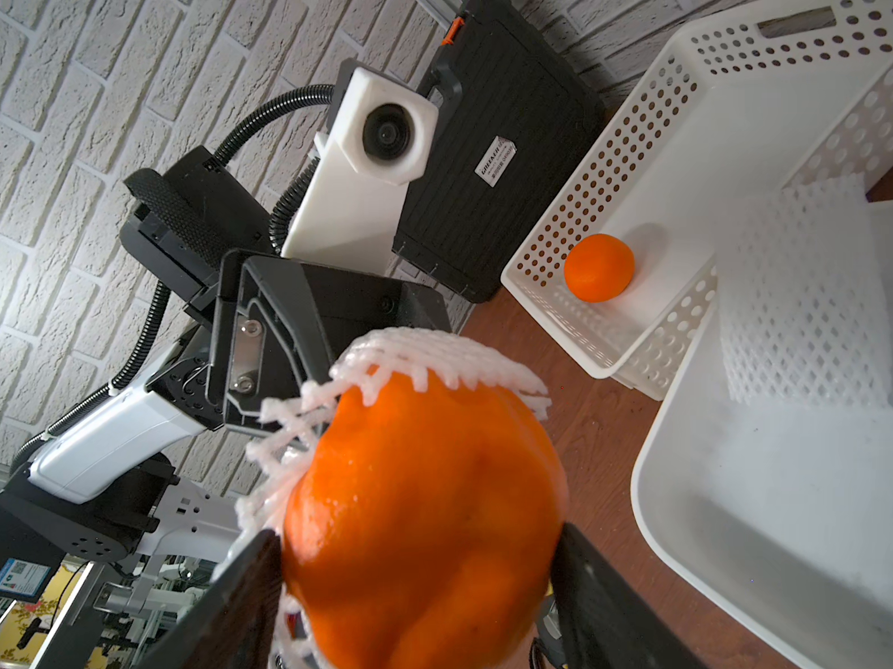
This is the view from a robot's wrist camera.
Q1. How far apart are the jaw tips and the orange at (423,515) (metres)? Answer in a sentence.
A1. That's about 0.024 meters.

